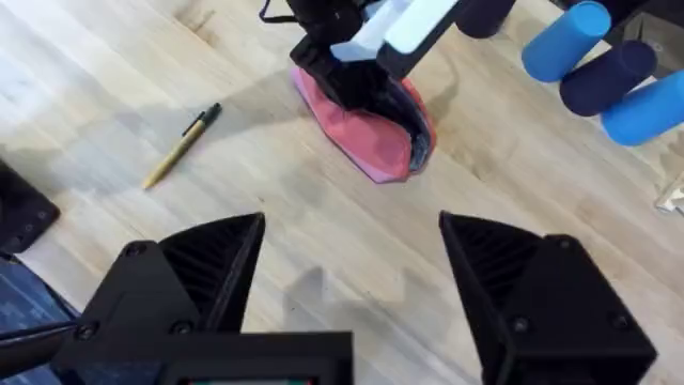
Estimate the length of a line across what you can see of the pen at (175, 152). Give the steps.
Physical size: about 14.7 cm
Endpoints: (144, 188), (219, 103)
Apparent size = sqrt((219 - 144)^2 + (188 - 103)^2) = 113 px
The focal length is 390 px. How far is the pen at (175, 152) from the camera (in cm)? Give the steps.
Depth = focal length * physical size / apparent size = 390 * 14.7 / 113 = 50.7 cm
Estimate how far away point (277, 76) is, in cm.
55.2
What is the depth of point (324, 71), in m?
0.397
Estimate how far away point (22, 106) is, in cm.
51.3
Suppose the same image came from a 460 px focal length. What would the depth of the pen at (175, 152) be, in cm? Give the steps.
Depth = focal length * physical size / apparent size = 460 * 14.7 / 113 = 59.8 cm
